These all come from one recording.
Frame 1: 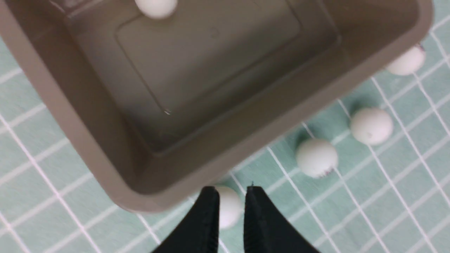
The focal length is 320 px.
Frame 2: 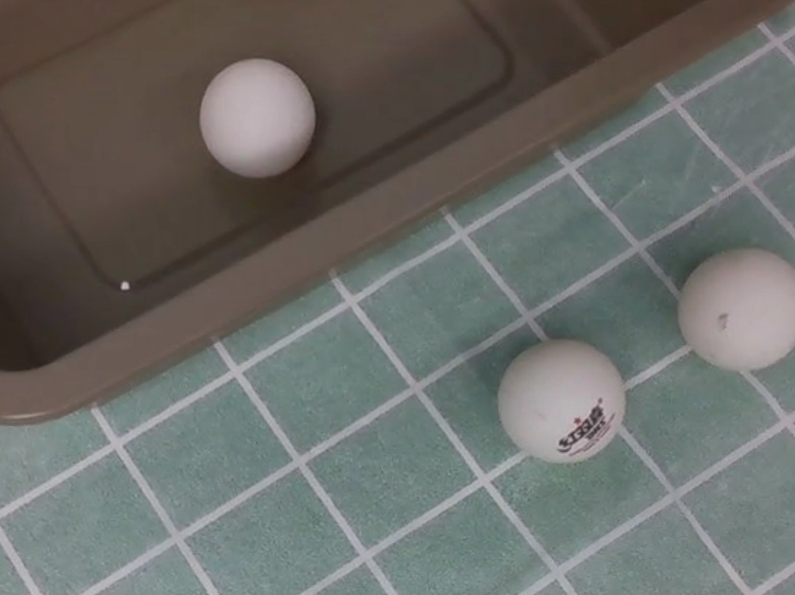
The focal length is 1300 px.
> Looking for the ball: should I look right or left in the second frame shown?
right
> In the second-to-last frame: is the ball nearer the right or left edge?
right
